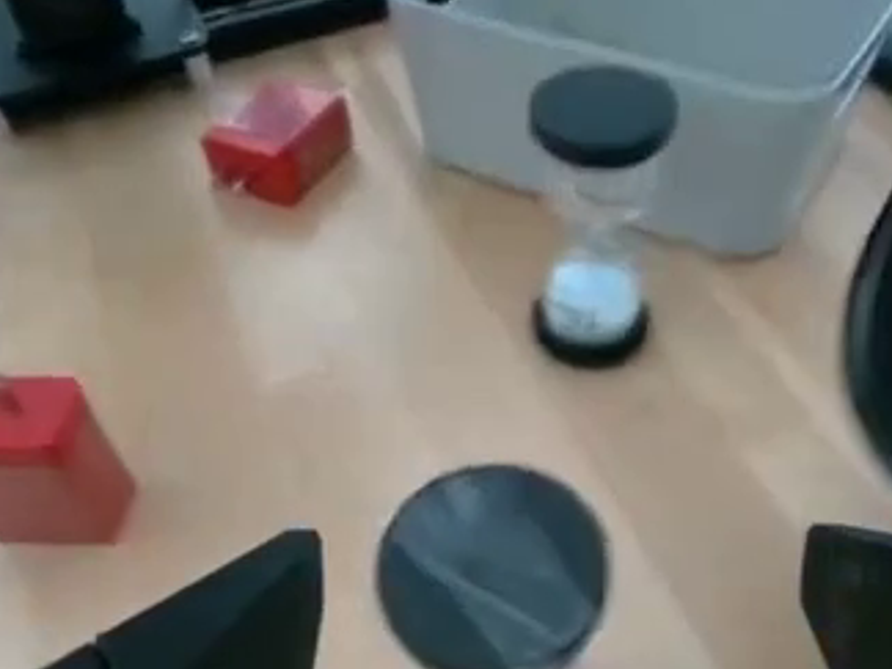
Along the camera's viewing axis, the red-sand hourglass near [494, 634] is 168 mm out.
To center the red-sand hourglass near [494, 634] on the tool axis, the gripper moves 10 mm left and 41 mm down.
